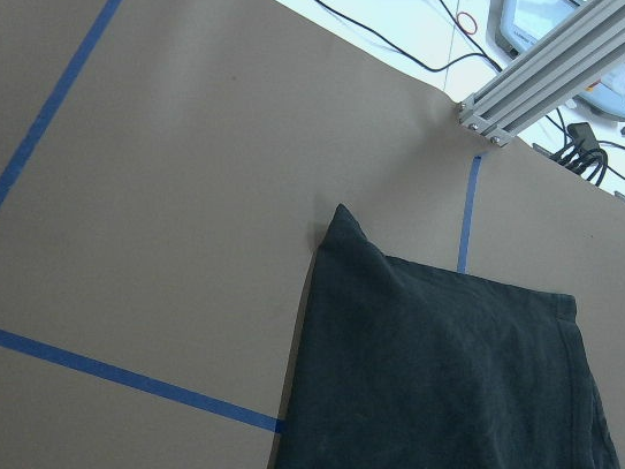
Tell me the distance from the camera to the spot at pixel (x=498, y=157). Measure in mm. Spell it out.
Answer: six hundred twenty millimetres
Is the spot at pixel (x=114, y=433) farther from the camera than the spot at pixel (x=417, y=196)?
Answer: no
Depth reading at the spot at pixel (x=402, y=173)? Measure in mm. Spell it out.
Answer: five hundred fifty millimetres
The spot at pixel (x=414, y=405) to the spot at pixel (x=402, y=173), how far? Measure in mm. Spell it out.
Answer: two hundred twenty-nine millimetres
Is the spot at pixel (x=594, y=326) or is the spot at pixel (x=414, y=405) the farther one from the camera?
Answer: the spot at pixel (x=594, y=326)
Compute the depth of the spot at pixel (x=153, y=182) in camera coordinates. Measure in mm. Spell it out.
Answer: four hundred thirty-four millimetres
